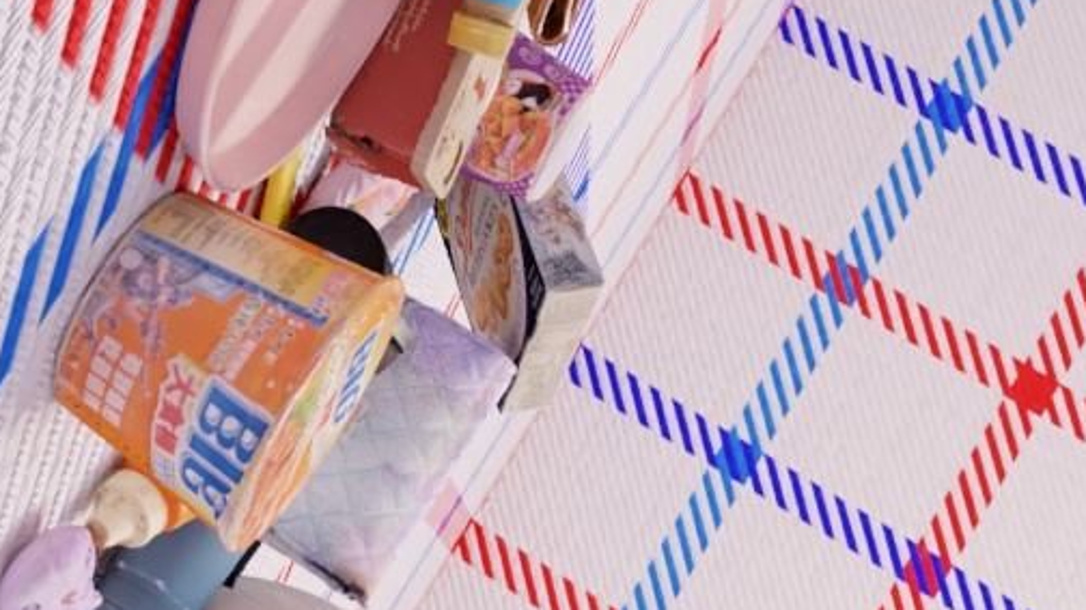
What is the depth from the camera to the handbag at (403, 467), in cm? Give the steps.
Opposite edges: (467, 328), (317, 573)
True span parallel to the image plane ≈ 19.2 cm
Apparent span = √((467 − 317)² + (573 − 328)²) = 287 px
Focal length ≈ 1980 px
Depth = focal length × true span / apparent span = 1980 × 19.2 / 287 = 132.5 cm
